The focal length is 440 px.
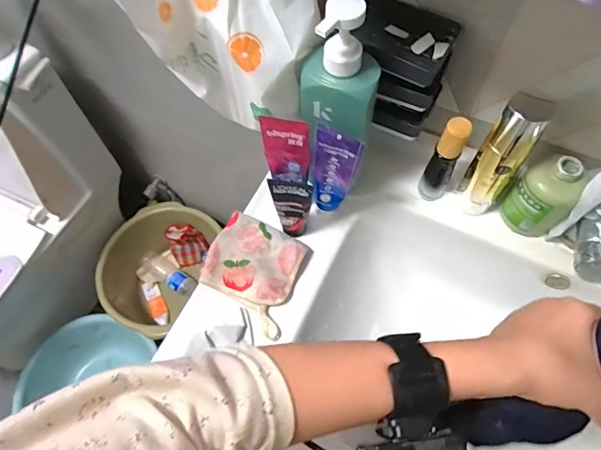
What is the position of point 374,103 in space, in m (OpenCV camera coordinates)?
(0.084, -0.137, 0.500)

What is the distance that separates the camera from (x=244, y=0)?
40.4 centimetres

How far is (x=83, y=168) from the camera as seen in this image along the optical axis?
1.09 m

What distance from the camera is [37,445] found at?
0.20 m

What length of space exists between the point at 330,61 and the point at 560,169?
0.29m

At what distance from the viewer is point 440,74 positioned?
0.47m

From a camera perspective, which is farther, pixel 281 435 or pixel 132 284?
pixel 132 284

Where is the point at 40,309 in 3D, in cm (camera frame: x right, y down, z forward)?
(-71.1, 23.1, 118.7)

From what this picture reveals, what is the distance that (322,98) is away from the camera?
452 millimetres

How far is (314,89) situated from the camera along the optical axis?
447mm

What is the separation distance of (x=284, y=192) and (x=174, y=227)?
937mm

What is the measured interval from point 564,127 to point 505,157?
0.12 meters

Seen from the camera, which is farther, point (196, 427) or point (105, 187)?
point (105, 187)

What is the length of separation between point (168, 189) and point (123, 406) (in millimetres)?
1180

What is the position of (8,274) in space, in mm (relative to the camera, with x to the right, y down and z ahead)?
(-667, 113, 991)

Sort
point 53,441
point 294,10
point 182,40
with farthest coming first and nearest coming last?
point 182,40
point 294,10
point 53,441

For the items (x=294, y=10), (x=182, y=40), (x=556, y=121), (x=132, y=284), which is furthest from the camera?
(x=132, y=284)

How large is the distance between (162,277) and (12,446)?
127.3 cm

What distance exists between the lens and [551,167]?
19.77 inches

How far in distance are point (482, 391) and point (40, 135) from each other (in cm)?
99.6

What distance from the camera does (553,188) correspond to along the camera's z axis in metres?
0.50

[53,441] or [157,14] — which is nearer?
[53,441]

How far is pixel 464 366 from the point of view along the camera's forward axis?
28.4 cm
